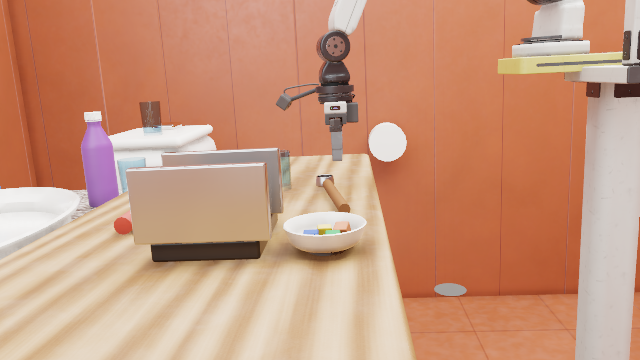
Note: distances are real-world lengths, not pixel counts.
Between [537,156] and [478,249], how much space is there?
467 millimetres

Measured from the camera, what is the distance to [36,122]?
2294 mm

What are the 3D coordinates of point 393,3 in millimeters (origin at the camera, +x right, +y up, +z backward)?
(295, 708, -2116)

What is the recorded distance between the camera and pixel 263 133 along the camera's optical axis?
88.61 inches

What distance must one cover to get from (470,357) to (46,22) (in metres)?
2.14

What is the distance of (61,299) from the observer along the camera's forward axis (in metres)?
0.53

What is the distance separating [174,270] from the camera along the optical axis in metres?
0.59

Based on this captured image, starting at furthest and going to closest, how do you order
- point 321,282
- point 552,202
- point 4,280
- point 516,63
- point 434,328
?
point 552,202
point 434,328
point 516,63
point 4,280
point 321,282

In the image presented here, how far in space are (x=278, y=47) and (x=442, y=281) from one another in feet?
4.06

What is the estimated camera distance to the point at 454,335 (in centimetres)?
201.7

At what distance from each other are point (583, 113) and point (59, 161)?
7.353 ft

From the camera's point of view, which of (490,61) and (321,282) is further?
(490,61)

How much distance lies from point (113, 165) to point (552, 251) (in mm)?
1871

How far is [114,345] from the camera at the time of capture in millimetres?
432

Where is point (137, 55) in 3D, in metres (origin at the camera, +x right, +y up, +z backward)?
(-0.765, 0.522, -2.212)

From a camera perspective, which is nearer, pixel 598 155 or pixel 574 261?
pixel 598 155

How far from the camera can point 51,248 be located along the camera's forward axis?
699 mm

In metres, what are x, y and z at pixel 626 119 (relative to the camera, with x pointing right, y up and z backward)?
(0.570, 0.113, -0.982)

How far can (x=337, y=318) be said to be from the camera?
1.506 feet

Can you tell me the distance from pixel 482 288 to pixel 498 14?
3.820ft

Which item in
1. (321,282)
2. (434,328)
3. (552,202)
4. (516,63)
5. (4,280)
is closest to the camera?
(321,282)

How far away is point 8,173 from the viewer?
85.08 inches
